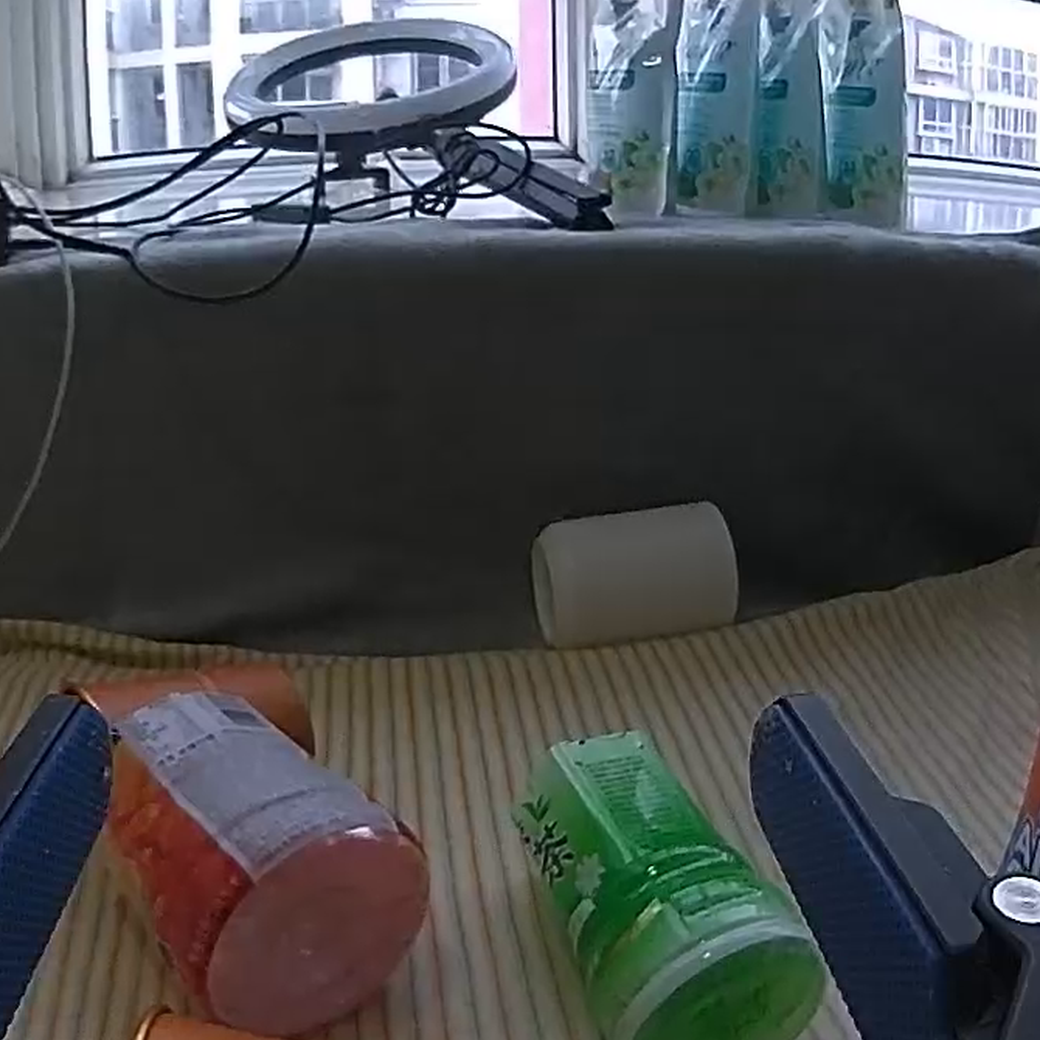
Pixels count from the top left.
- If the white roll were picked up and set down right beside the green cup, would it have moved mostly away from the camera or toward the camera?
[A] toward the camera
[B] away from the camera
- [A] toward the camera
- Suppose the wrist-camera picture is spun 180 degrees. Of the green cup or the white roll, which ends up closer to the image's bottom?
[A] the white roll
[B] the green cup
- [A] the white roll
- Flicking between left and right images of a stereo camera here, which would appear to jump more: the white roll or the green cup?
[A] the green cup
[B] the white roll
- [A] the green cup
- If someone viewed this photo upside down, would the white roll look higher than the green cup to them?
[A] no
[B] yes
- [A] no
